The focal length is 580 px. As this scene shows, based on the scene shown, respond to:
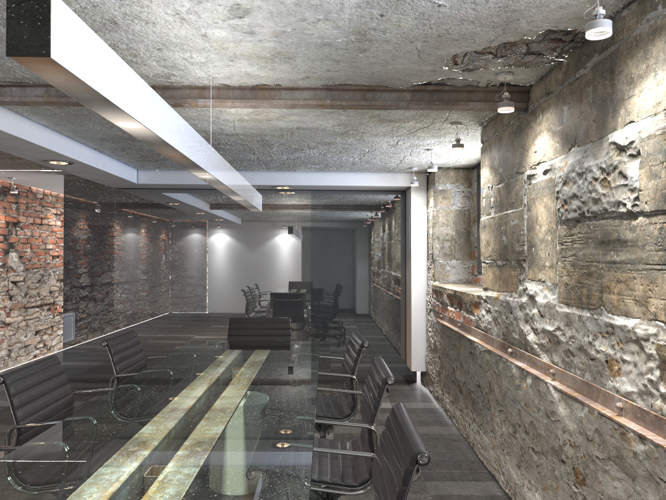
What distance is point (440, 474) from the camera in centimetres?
348

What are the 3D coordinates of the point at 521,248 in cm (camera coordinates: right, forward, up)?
(96, 292, 1)

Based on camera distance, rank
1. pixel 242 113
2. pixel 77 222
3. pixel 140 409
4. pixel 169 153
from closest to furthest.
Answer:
pixel 169 153, pixel 140 409, pixel 242 113, pixel 77 222

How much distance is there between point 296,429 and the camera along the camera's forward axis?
199 cm

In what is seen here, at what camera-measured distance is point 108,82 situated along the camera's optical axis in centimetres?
121

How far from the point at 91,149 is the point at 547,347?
3.68 metres

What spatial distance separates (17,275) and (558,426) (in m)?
4.65

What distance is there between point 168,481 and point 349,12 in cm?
159

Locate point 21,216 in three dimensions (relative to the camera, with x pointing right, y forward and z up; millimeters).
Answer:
(-2812, 5212, 303)

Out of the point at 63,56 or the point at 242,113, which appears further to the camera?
the point at 242,113

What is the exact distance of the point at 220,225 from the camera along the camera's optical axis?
6068mm

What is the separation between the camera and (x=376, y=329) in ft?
19.8

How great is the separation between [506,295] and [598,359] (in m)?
1.11

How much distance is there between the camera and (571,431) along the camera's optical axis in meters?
2.38

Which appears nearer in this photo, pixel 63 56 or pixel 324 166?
pixel 63 56

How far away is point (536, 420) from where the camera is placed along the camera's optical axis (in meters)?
2.73

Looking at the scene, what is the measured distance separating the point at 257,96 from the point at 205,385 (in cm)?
143

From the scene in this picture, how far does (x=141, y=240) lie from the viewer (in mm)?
6057

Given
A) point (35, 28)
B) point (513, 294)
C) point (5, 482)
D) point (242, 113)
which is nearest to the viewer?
point (35, 28)

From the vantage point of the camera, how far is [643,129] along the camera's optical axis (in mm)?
1806

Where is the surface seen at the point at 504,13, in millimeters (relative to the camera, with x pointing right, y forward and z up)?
(596, 2005, 819)

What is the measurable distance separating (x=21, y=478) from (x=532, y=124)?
2502 millimetres

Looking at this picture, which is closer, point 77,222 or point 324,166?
point 324,166
